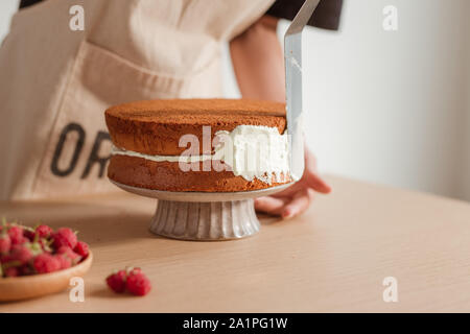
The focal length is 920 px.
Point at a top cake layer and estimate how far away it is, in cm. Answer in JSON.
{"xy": [185, 120], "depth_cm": 89.3}
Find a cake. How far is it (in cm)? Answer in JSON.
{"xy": [200, 145], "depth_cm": 88.6}
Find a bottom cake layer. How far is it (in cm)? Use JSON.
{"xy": [179, 176], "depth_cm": 89.5}
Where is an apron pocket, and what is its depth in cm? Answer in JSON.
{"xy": [87, 118], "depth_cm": 110.0}
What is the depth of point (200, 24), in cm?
111.9
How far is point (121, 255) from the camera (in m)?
0.90
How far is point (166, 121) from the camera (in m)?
0.89
